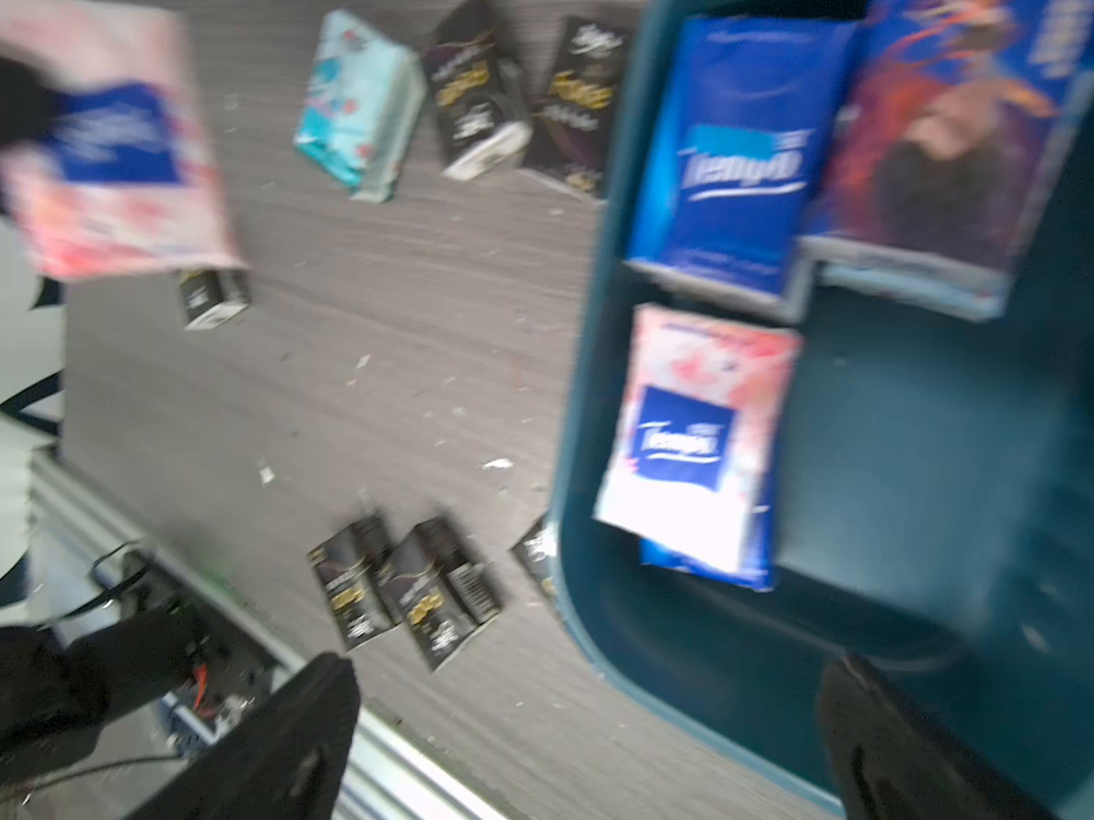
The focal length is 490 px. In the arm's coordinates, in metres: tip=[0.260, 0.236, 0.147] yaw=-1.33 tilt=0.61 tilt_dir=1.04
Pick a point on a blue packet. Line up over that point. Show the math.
Blue packet: pixel (757, 80)
Spot straight below the gripper: (705, 546)
Offset right in the picture ≈ 0.014 m
Offset up in the picture ≈ 0.134 m
Picture right, in the arm's axes = (cos(yaw), sin(yaw)) = (cos(-1.33), sin(-1.33)) = (0.238, -0.971)
Picture up, in the arm's axes = (-sin(yaw), cos(yaw)) = (0.971, 0.238)
Move = offset right × picture right + offset up × picture up = 0.014 × (0.238, -0.971) + 0.134 × (0.971, 0.238) = (0.133, 0.018) m
Goal = tip + move = (0.260, 0.236) + (0.133, 0.018) = (0.393, 0.254) m
Length of the move = √(0.133² + 0.018²) = 0.134 m
Lined up already (within 0.02 m)? 0.134 ≥ 0.02, so no
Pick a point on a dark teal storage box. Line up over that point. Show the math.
Dark teal storage box: pixel (1026, 468)
Spot straight below the gripper: (705, 546)
Offset right in the picture ≈ 0.097 m
Offset up in the picture ≈ 0.023 m
Picture right, in the arm's axes = (cos(yaw), sin(yaw)) = (cos(-1.33), sin(-1.33)) = (0.238, -0.971)
Picture up, in the arm's axes = (-sin(yaw), cos(yaw)) = (0.971, 0.238)
Move = offset right × picture right + offset up × picture up = 0.097 × (0.238, -0.971) + 0.023 × (0.971, 0.238) = (0.045, -0.089) m
Goal = tip + move = (0.260, 0.236) + (0.045, -0.089) = (0.305, 0.147) m
Length of the move = √(0.045² + (-0.089)²) = 0.100 m
Lined up already (within 0.02 m)? 0.100 ≥ 0.02, so no
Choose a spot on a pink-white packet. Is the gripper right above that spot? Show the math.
Pink-white packet: pixel (111, 190)
Spot straight below the gripper: (705, 546)
Offset right in the picture ≈ -0.171 m
Offset up in the picture ≈ 0.106 m
Picture right, in the arm's axes = (cos(yaw), sin(yaw)) = (cos(-1.33), sin(-1.33)) = (0.238, -0.971)
Picture up, in the arm's axes = (-sin(yaw), cos(yaw)) = (0.971, 0.238)
Move = offset right × picture right + offset up × picture up = -0.171 × (0.238, -0.971) + 0.106 × (0.971, 0.238) = (0.062, 0.191) m
Goal = tip + move = (0.260, 0.236) + (0.062, 0.191) = (0.322, 0.427) m
Length of the move = √(0.062² + 0.191²) = 0.201 m
Lined up (within 0.02 m)? 0.201 ≥ 0.02, so no
